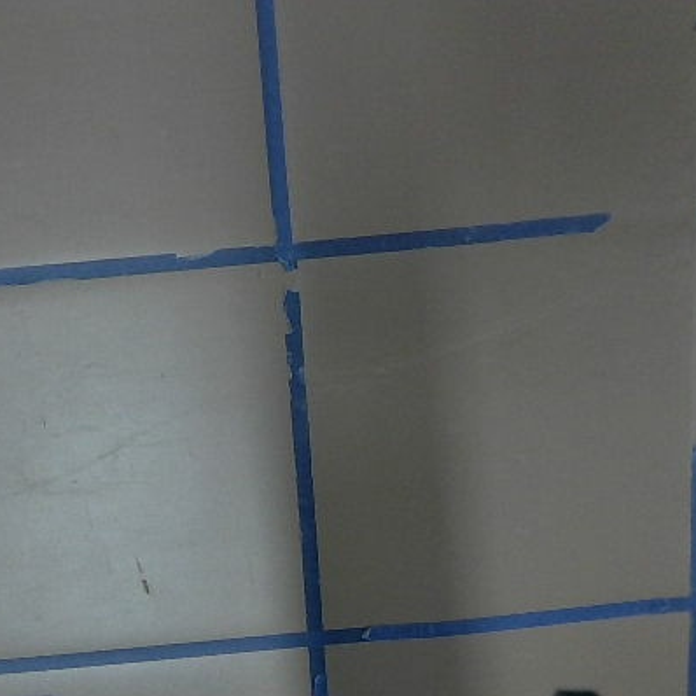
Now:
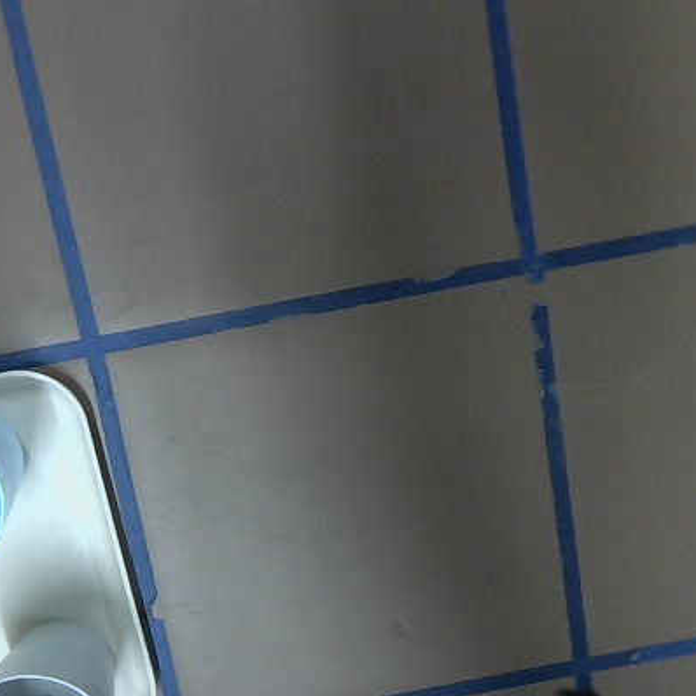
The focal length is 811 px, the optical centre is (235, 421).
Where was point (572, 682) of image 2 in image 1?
[306, 654]
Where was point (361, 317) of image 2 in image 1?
[123, 287]
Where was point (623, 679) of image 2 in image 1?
[353, 655]
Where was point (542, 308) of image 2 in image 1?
[294, 295]
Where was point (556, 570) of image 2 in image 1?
[297, 545]
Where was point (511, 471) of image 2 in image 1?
[258, 447]
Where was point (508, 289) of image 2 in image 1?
[262, 275]
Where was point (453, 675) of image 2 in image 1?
[195, 636]
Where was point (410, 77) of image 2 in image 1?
[179, 69]
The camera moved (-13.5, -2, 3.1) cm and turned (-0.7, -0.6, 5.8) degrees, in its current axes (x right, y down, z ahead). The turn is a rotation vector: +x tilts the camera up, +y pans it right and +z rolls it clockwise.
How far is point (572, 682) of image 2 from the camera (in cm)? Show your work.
Match in image 1: (306, 654)
Lens distortion: small
Without the rotation = (306, 654) rotated by (0.7, 0.6, -5.8) degrees = (337, 635)
Parallax in x = 337 - 572 = -235 px
Pixels from centre = 337 - 235 = 102 px
Depth = (focal length * move right - pixels from centre * move ahead) / parallax = (811 * (-13.5) - 102 * 3.1) / (-235) = (-10948.5 - 316.2) / (-235) = -11264.7 / (-235) = 47.9 cm
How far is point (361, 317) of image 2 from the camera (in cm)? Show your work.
Match in image 1: (123, 287)
Lens distortion: small
Without the rotation = (123, 287) rotated by (0.7, 0.6, -5.8) degrees = (118, 289)
Parallax in x = 118 - 361 = -243 px
Pixels from centre = 118 - 235 = -117 px
Depth = (focal length * move right - pixels from centre * move ahead) / parallax = (811 * (-13.5) - (-117) * 3.1) / (-243) = (-10948.5 - (-362.7)) / (-243) = -10585.8 / (-243) = 43.6 cm
